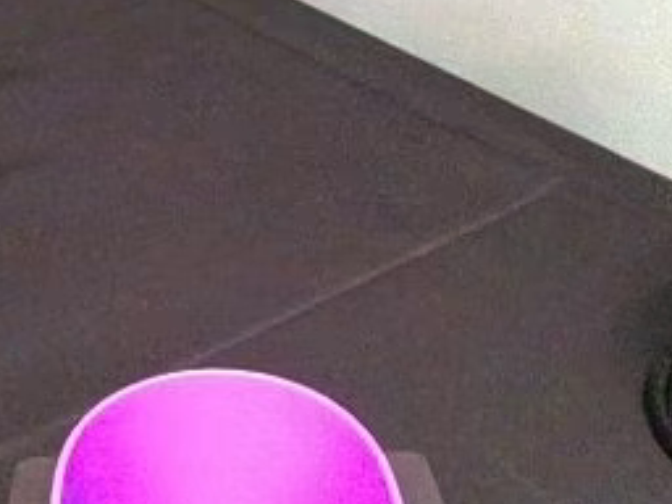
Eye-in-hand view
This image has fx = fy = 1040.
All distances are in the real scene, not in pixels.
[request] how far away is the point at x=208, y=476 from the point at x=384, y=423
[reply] It comes to 163 millimeters.
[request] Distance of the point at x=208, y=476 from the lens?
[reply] About 172 millimeters.
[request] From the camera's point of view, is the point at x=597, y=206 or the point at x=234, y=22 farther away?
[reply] The point at x=234, y=22, by depth.
